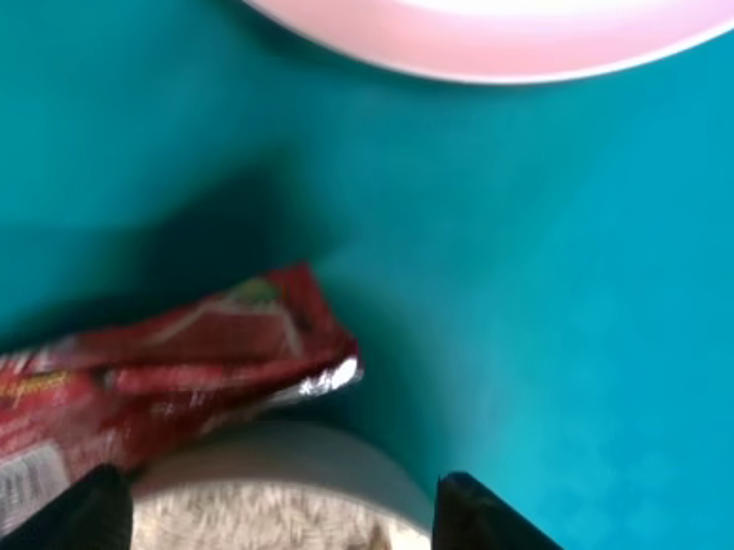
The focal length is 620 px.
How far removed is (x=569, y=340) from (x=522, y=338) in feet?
0.042

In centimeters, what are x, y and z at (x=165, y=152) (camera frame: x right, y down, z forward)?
(-5.1, -3.1, 15.0)

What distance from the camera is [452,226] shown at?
16.1 centimetres

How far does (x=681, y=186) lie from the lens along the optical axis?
161 mm

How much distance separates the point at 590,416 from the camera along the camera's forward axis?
0.182m

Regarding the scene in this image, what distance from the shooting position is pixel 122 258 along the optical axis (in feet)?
0.517

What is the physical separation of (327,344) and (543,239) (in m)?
0.062

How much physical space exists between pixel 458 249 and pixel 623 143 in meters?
0.046

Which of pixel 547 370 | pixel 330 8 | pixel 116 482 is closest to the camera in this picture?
pixel 116 482

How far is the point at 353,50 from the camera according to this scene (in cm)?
12.5

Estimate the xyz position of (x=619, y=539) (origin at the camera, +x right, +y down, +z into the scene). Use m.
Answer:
(0.076, 0.081, 0.197)

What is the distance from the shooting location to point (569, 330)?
6.80 inches

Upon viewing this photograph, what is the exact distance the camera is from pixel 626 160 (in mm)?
158

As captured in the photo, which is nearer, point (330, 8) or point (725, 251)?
point (330, 8)

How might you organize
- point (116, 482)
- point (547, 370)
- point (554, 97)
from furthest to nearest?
point (547, 370) > point (554, 97) > point (116, 482)

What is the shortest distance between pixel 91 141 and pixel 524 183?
0.356ft

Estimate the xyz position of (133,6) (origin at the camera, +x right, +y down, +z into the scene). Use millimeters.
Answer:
(-55, -63, 138)

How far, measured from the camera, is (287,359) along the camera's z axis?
0.465 feet

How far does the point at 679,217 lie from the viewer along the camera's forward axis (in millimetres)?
164

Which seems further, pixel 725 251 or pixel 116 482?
pixel 725 251

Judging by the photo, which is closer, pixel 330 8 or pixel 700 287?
pixel 330 8

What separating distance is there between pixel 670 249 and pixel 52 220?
0.524 feet

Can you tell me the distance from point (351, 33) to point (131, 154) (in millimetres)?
63
